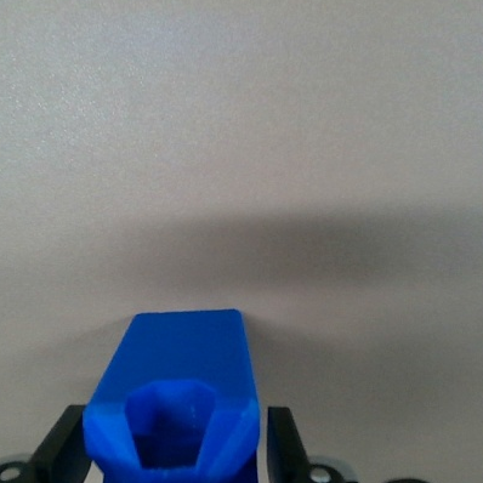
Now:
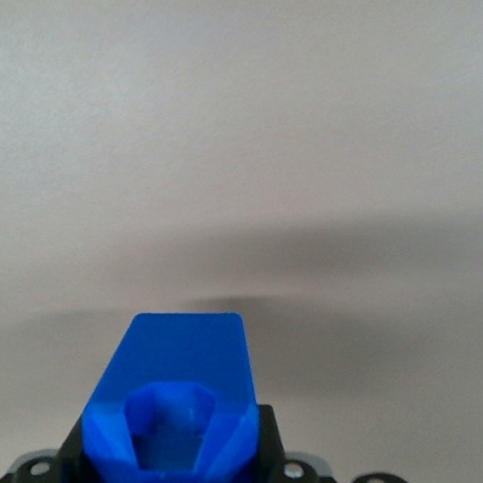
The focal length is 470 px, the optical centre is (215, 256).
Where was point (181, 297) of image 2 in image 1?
[235, 297]
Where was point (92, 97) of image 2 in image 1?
[111, 6]
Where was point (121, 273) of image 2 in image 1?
[152, 262]
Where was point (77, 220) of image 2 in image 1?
[88, 186]
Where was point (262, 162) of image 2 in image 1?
[356, 101]
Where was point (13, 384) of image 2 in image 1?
[2, 415]
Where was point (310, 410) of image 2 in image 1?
[409, 452]
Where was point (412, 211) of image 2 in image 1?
out of view
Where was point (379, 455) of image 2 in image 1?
out of view
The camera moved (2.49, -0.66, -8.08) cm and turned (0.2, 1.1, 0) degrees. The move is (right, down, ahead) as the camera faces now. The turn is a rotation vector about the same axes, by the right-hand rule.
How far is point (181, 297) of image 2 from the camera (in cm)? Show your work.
In image 1: (235, 297)
Lens distortion: small
With the camera's turn undone = (235, 297) rotated by (-0.2, -1.1, 0) degrees = (226, 299)
Parallax in x = 226 − 181 = 45 px
Pixels from centre = 226 − 215 = 11 px
Depth = (focal length × move right − pixels from centre × move ahead) / parallax = (470 × 2.49 − 11 × (-8.08)) / 45 = (1170.3 − (-88.88)) / 45 = 1259.18 / 45 = 28.0 cm
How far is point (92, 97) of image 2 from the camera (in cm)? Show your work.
In image 1: (111, 6)
Lens distortion: small
With the camera's turn undone = (111, 6) rotated by (-0.2, -1.1, 0) degrees = (102, 7)
Parallax in y = 7 − 97 = -90 px
Pixels from centre = 7 − 256 = -249 px
Depth = (focal length × move down − pixels from centre × move ahead) / parallax = (470 × (-0.66) − (-249) × (-8.08)) / (-90) = (-310.2 − 2011.92) / (-90) = -2322.12 / (-90) = 25.8 cm
